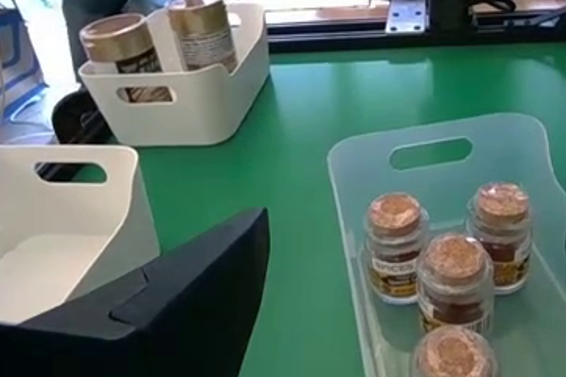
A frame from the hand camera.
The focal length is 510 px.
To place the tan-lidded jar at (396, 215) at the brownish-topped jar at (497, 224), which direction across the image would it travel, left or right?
right
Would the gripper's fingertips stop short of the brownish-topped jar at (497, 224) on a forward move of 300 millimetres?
no
